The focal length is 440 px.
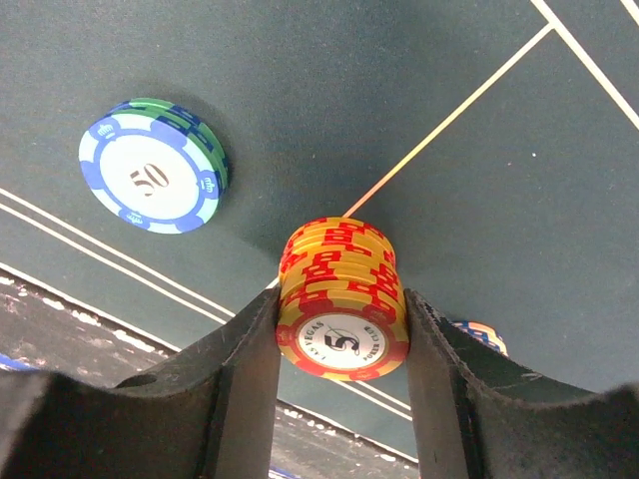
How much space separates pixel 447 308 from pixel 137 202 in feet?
0.383

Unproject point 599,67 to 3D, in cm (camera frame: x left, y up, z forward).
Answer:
(-7.0, 4.3, 10.4)

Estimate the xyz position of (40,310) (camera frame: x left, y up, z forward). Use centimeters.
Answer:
(12.3, -3.2, 19.8)

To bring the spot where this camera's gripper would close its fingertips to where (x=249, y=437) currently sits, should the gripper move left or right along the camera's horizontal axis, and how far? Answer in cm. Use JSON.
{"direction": "left", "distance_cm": 2.3}

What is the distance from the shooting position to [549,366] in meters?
0.184

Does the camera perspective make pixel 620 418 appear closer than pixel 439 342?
Yes

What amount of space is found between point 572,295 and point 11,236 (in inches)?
8.35

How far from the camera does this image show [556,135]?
0.383 ft

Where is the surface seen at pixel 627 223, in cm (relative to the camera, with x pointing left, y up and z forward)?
(-9.9, 0.5, 13.2)

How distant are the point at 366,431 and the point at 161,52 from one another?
0.210m

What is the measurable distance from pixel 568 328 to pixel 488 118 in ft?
0.329

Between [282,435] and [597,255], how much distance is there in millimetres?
191

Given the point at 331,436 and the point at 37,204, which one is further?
the point at 331,436

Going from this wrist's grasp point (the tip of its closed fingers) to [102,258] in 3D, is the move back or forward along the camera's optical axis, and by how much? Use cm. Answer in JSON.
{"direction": "forward", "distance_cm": 2.4}

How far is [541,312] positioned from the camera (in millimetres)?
162

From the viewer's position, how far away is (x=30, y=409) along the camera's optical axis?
0.035 meters

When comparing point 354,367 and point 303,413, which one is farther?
point 303,413

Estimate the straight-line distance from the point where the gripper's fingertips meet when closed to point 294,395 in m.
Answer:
0.094

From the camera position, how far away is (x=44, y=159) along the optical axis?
0.474 ft

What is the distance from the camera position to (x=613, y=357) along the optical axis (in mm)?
174

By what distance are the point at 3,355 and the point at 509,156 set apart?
248mm

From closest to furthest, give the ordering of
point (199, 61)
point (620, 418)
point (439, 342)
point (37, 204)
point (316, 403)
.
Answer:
point (620, 418), point (439, 342), point (199, 61), point (37, 204), point (316, 403)

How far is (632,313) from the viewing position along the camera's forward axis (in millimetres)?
157

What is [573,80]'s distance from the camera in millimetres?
107

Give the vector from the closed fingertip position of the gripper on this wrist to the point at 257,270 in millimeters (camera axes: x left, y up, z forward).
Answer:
(31, 16, 19)

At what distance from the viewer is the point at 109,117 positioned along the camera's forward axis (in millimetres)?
116

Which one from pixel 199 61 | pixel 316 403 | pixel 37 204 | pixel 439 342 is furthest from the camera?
pixel 316 403
